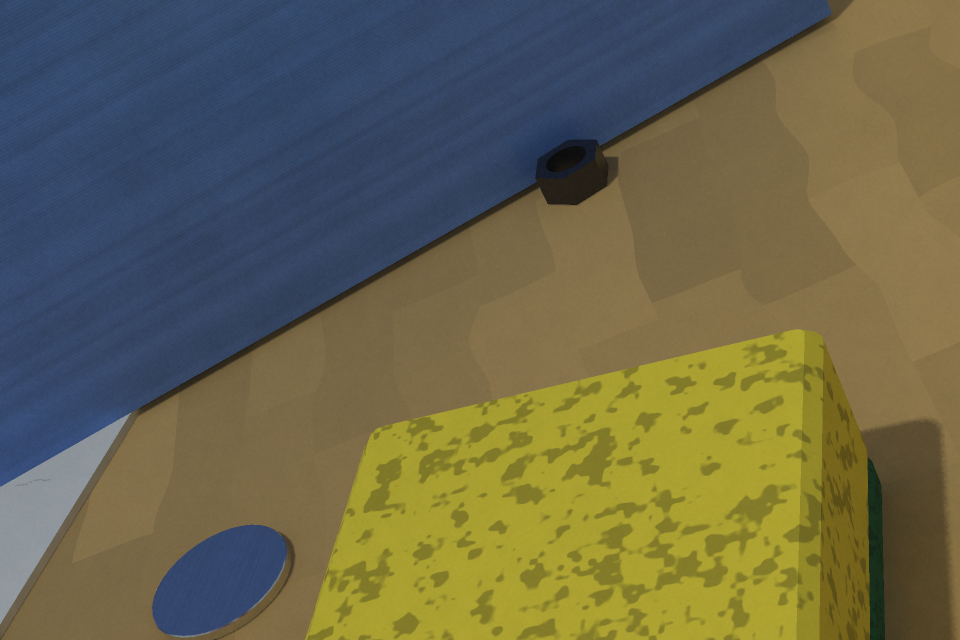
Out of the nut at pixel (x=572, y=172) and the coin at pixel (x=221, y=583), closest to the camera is the coin.
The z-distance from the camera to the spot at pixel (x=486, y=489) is 24.7 centimetres.
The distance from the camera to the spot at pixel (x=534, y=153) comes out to 36.7 centimetres.
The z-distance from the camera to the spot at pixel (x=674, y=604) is 21.4 centimetres.
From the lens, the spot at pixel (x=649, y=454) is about 23.8 centimetres away.
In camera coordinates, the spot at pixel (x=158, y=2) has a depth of 33.0 centimetres.
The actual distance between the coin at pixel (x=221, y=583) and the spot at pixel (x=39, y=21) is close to 10.6 centimetres.
